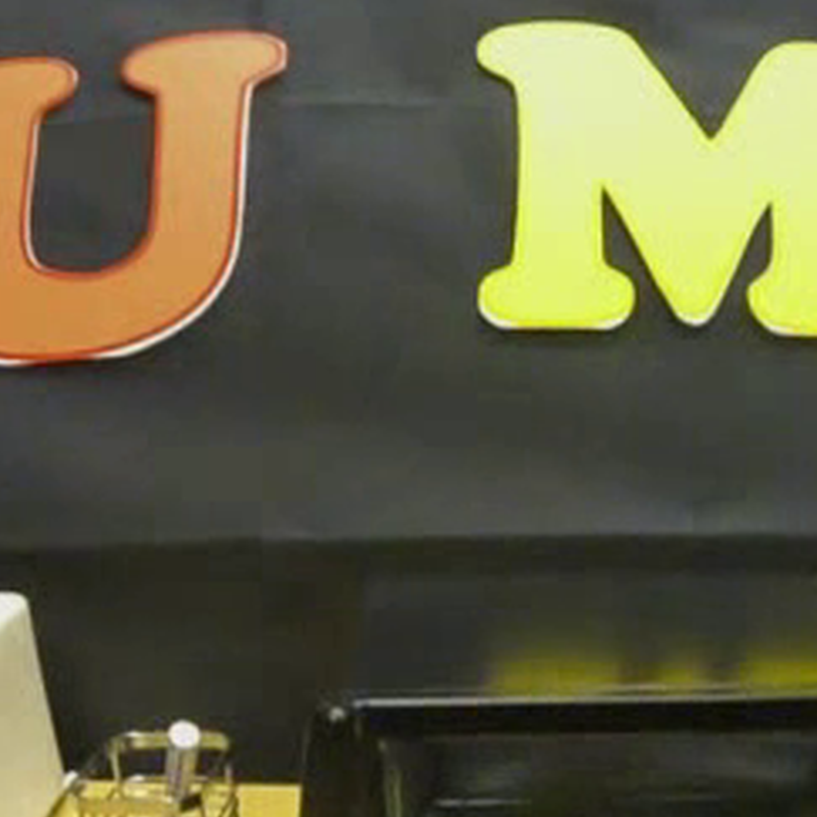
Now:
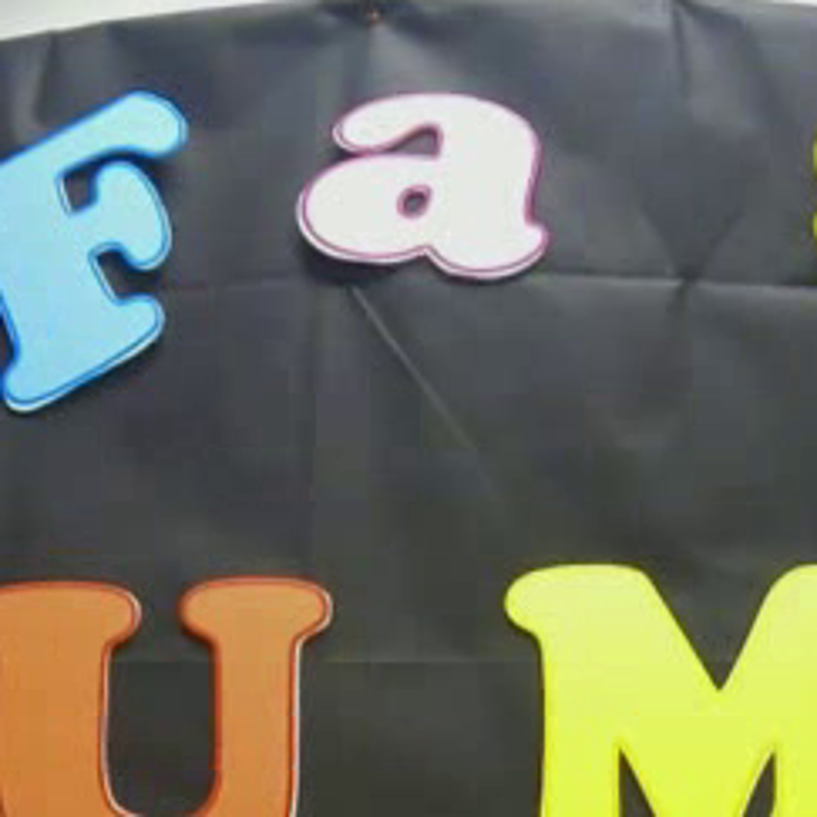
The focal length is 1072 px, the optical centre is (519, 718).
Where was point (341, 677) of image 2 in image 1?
[295, 117]
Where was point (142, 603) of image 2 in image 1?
[81, 69]
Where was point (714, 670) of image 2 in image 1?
[704, 122]
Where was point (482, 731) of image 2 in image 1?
[450, 167]
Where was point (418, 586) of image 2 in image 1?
[383, 42]
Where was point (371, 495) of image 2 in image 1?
out of view
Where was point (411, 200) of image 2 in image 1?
out of view
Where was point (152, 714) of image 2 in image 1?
[84, 169]
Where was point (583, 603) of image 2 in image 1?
[561, 54]
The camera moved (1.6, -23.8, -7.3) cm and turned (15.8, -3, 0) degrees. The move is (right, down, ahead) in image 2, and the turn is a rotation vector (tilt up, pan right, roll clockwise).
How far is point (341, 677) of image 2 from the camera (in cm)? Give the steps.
Match in image 1: (295, 117)
Lens distortion: too large to triangulate
Estimated depth ≈ 81.5 cm
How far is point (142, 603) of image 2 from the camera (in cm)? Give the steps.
Match in image 1: (81, 69)
Lens distortion: too large to triangulate
Estimated depth ≈ 81.2 cm
